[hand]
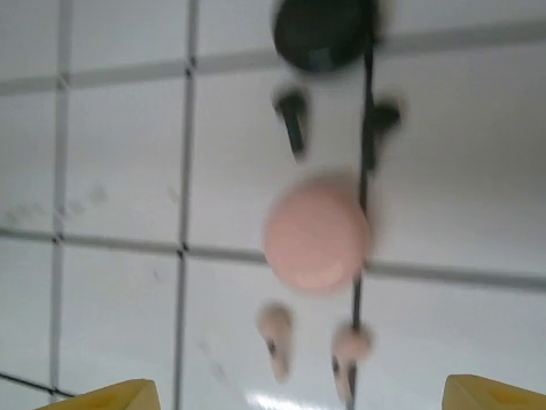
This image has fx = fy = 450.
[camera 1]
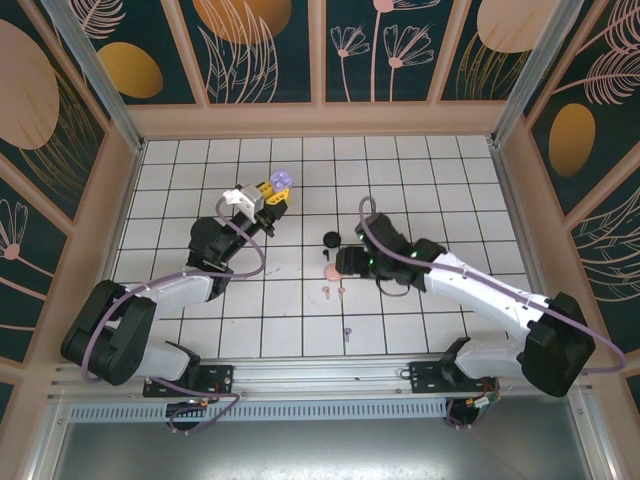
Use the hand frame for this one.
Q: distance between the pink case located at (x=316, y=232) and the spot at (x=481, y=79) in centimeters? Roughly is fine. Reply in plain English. Approximately 9 centimetres.
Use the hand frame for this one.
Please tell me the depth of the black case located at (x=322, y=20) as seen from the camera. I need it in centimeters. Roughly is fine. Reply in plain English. The depth is 20 centimetres.
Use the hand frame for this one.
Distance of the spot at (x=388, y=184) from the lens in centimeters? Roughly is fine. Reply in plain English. 20 centimetres from the camera.
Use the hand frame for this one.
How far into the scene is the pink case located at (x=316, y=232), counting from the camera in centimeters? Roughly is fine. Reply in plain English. Roughly 20 centimetres from the viewpoint.
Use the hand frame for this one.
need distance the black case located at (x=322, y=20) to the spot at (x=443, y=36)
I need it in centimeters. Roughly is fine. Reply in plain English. 5 centimetres or so.
